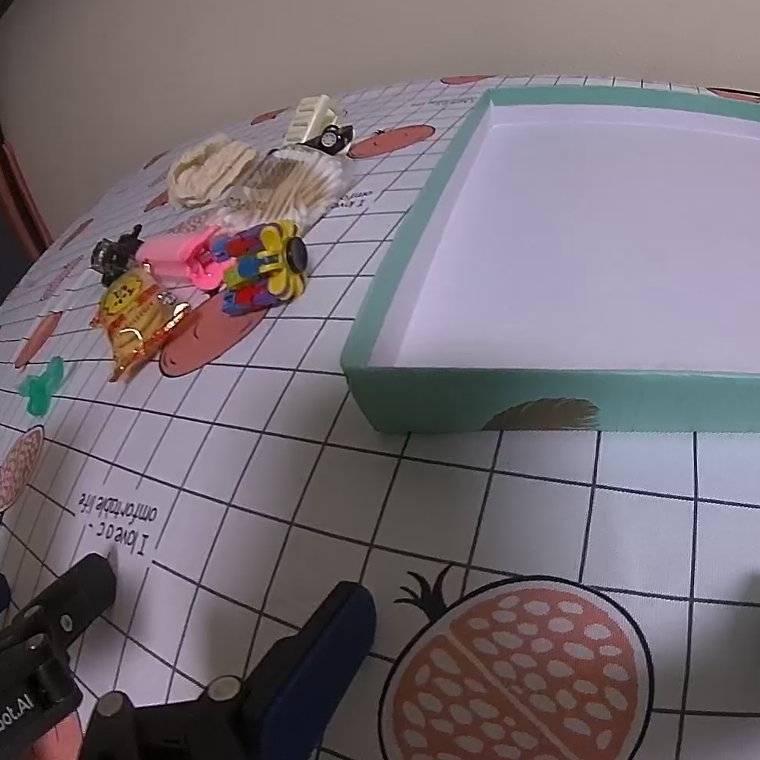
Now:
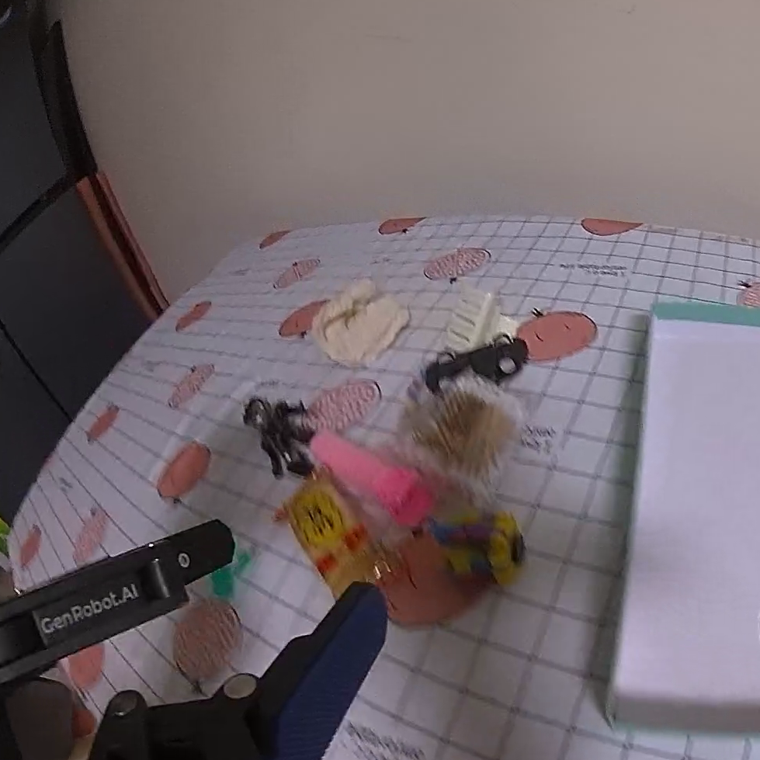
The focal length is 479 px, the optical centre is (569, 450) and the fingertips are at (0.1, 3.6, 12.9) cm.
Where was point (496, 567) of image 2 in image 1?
[268, 269]
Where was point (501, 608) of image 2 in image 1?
[276, 329]
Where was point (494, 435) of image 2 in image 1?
[302, 188]
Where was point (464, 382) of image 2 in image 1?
[281, 153]
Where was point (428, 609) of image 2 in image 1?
[203, 354]
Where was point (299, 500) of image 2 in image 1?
[111, 290]
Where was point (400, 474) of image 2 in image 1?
[202, 234]
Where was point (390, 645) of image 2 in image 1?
[157, 397]
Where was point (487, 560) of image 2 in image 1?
[258, 261]
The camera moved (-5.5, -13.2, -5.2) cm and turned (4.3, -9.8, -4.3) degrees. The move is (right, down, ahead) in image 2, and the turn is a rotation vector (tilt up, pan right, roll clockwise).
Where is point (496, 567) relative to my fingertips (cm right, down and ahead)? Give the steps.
Same point in image 1: (268, 269)
Lens distortion: too large to triangulate
Estimated depth: about 24.3 cm
Right of the camera: about -3.8 cm
Down from the camera: about 6.1 cm
From the fingertips = (right, down, depth) - fingertips = (-3.8, 6.1, 24.3) - (0.1, 3.6, 12.9) = (-3.9, 2.5, 11.4) cm
Between the fingers? no
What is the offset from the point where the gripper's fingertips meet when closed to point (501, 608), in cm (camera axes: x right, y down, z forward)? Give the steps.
Same point in image 1: (276, 329)
Lens distortion: too large to triangulate
Estimated depth: about 24.9 cm
Right of the camera: about -3.7 cm
Down from the camera: about 8.6 cm
From the fingertips = (right, down, depth) - fingertips = (-3.7, 8.6, 24.9) - (0.1, 3.6, 12.9) = (-3.8, 5.0, 12.0) cm
Between the fingers? no
